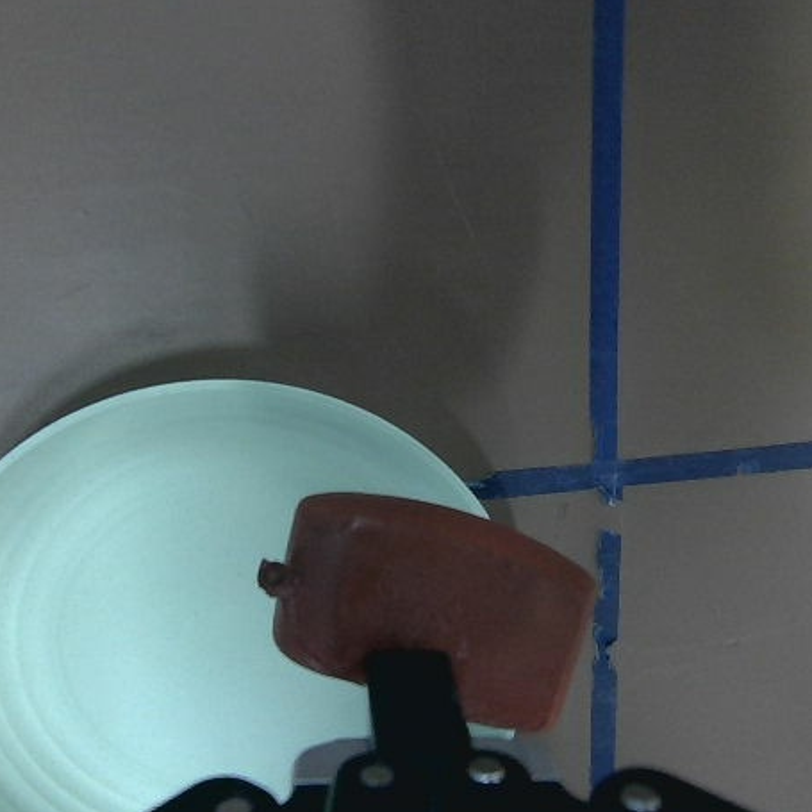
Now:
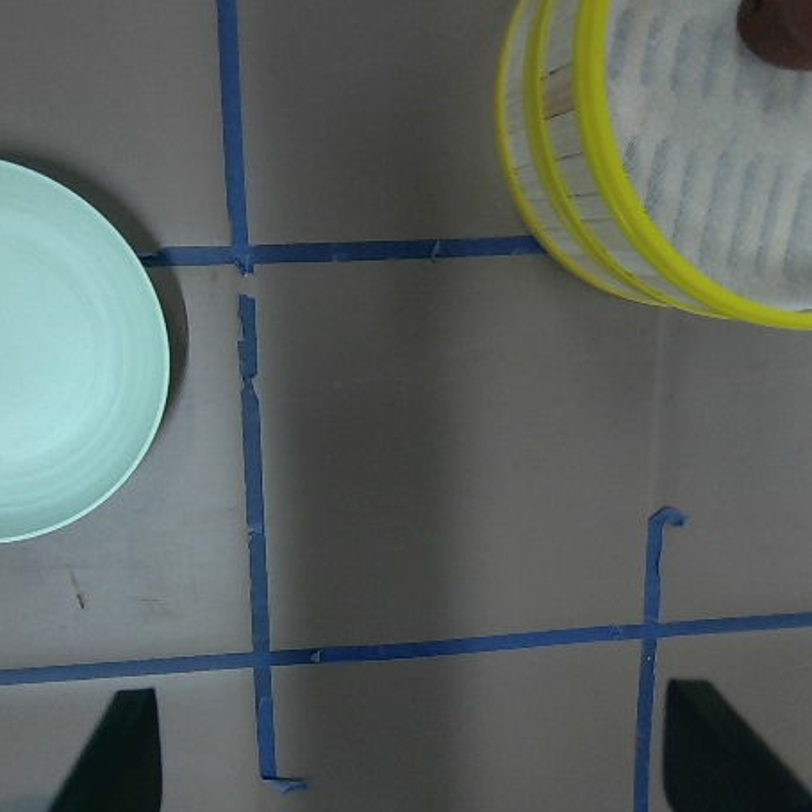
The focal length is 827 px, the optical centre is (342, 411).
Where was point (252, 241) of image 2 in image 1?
[623, 455]
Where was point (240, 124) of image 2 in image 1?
[618, 284]
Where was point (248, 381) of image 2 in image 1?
[604, 649]
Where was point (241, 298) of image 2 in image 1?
[602, 537]
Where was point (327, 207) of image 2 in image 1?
[737, 399]
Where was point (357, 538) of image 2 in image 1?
out of view
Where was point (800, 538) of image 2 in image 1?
out of view
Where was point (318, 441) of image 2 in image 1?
[696, 723]
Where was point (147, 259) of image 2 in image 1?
[475, 489]
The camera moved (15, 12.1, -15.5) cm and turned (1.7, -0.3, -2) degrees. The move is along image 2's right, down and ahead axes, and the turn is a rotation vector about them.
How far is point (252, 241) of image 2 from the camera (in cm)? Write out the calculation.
In image 1: (623, 455)
Lens distortion: small
Without the rotation = (623, 455) rotated by (-1.7, 0.3, 2) degrees = (626, 490)
Parallax in x = 626 − 252 = 374 px
Pixels from centre = 626 − 342 = 284 px
Depth = (focal length × move right − pixels from centre × move ahead) ÷ parallax = (827 × 15 − 284 × (-15.5)) ÷ 374 = (12405 − (-4402)) ÷ 374 = 16807 ÷ 374 = 44.9 cm
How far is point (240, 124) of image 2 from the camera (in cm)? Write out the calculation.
In image 1: (618, 284)
Lens distortion: small
Without the rotation = (618, 284) rotated by (-1.7, 0.3, 2) degrees = (626, 319)
Parallax in x = 626 − 240 = 386 px
Pixels from centre = 626 − 342 = 284 px
Depth = (focal length × move right − pixels from centre × move ahead) ÷ parallax = (827 × 15 − 284 × (-15.5)) ÷ 386 = (12405 − (-4402)) ÷ 386 = 16807 ÷ 386 = 43.5 cm
